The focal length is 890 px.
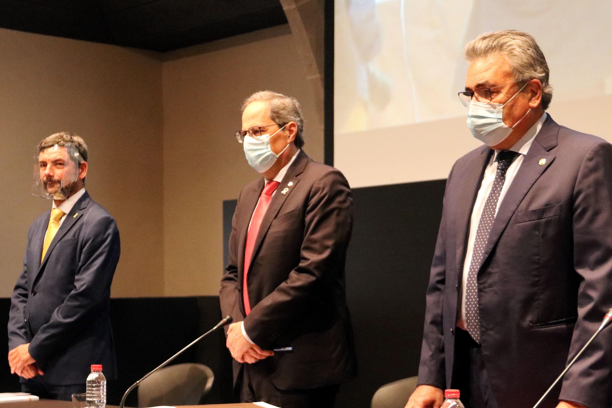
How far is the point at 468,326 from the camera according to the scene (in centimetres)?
210

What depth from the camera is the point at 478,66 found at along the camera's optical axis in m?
2.14

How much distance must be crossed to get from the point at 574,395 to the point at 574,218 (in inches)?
15.7

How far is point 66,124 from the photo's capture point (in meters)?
7.59

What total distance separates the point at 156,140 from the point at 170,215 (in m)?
0.72

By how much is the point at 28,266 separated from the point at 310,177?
1.29 m

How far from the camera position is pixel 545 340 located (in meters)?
1.98

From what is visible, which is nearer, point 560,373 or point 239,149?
point 560,373

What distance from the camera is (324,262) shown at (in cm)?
273

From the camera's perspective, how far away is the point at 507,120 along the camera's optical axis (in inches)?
83.6

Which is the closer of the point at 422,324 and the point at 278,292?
the point at 278,292

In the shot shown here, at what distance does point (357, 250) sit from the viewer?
4731 millimetres

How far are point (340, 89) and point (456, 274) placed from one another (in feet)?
8.85

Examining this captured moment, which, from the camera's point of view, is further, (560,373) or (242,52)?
(242,52)

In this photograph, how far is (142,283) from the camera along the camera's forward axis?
8.04 metres

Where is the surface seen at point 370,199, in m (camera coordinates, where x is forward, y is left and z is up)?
(4.59, -0.33, 0.02)

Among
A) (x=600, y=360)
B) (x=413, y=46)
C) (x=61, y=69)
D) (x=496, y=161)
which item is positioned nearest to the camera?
(x=600, y=360)

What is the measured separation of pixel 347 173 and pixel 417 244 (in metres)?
0.52

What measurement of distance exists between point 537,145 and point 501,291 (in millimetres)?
361

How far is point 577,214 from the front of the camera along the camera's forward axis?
196 cm

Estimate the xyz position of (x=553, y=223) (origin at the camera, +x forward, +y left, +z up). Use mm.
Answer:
(1992, -552, -43)

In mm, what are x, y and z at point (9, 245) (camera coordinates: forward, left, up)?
(7099, 2393, -331)

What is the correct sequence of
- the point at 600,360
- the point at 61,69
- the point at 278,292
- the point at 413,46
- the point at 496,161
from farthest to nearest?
the point at 61,69
the point at 413,46
the point at 278,292
the point at 496,161
the point at 600,360
